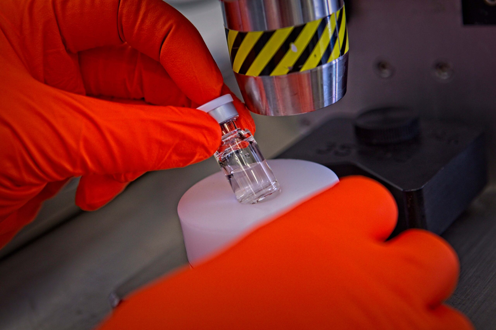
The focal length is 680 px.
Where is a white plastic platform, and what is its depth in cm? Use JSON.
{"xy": [235, 217], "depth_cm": 23.5}
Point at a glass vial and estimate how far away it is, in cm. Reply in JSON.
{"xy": [240, 156], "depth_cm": 25.9}
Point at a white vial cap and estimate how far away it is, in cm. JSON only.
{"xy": [220, 109], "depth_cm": 24.5}
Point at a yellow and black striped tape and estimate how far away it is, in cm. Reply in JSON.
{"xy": [289, 47], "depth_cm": 21.7}
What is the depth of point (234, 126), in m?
0.258
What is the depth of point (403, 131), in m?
0.304
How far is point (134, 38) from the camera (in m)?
0.245
